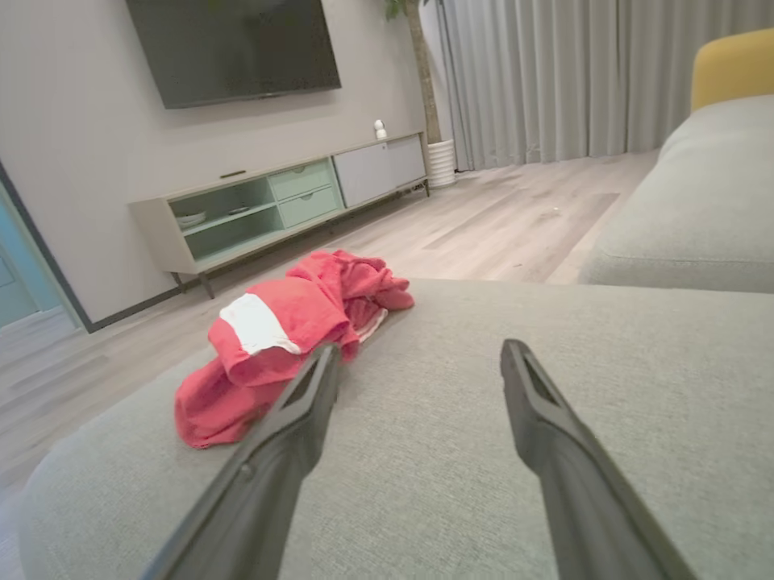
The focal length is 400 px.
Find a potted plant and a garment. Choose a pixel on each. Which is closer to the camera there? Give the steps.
Potted plant: pixel (441, 147), depth ≈ 329.3 cm
Garment: pixel (308, 308), depth ≈ 33.5 cm
Comparison: 33.5 < 329.3
Closer: garment
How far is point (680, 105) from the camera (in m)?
2.889
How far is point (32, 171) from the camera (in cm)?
160.3
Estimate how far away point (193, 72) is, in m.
1.964
